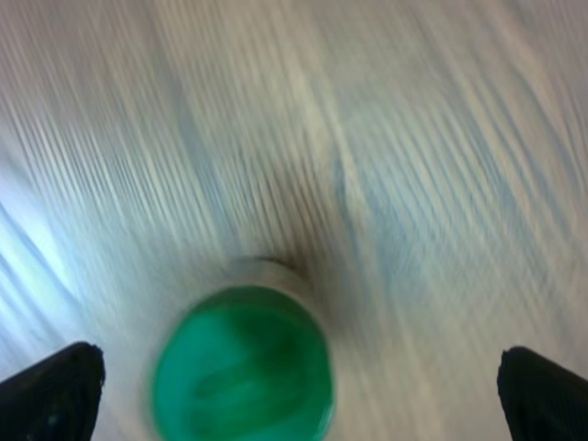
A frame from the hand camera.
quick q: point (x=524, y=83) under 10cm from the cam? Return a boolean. False
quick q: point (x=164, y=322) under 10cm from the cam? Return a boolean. False
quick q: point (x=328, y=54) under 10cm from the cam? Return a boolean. False
